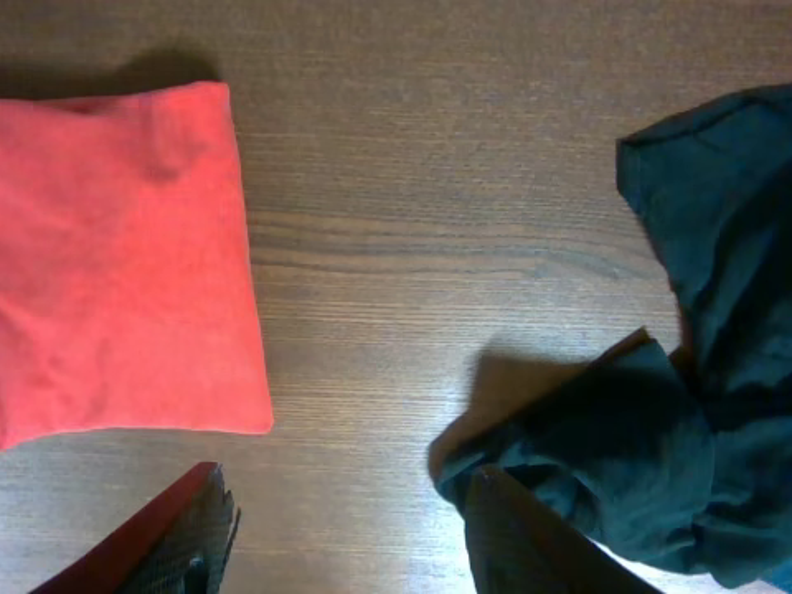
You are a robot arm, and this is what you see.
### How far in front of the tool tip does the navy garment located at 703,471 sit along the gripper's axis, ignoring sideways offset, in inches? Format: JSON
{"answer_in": 5.3}

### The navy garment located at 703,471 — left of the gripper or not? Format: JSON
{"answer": false}

